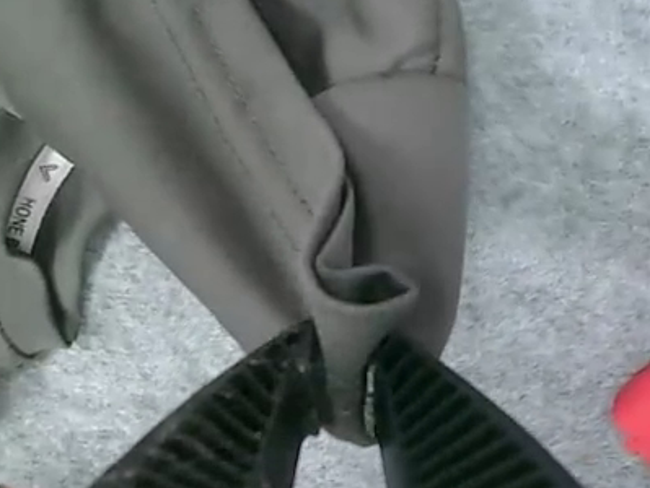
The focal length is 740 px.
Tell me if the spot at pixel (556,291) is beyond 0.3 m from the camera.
no
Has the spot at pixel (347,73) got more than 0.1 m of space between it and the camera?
yes
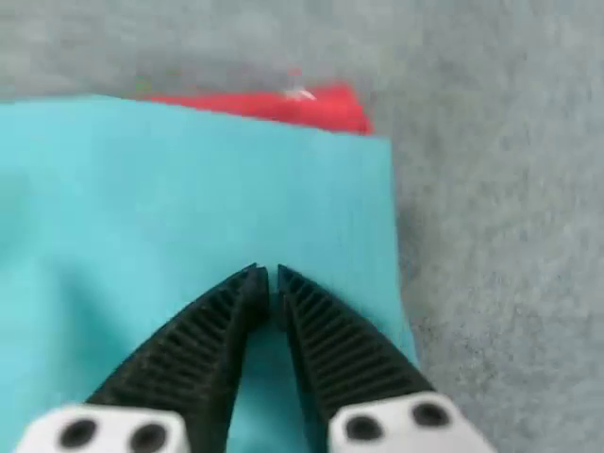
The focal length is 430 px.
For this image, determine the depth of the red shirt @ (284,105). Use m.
0.182 m
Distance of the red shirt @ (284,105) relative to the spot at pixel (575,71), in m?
0.180 m
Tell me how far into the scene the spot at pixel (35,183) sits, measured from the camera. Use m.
0.142 m
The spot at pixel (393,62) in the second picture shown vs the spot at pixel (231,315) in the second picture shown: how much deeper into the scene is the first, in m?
0.111 m
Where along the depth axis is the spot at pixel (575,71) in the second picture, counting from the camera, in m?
0.245 m
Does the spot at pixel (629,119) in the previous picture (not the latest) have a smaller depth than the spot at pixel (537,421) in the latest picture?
yes
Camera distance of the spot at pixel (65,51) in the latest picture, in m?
0.189 m
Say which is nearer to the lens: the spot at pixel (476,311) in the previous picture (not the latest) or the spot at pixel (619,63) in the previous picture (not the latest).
the spot at pixel (619,63) in the previous picture (not the latest)
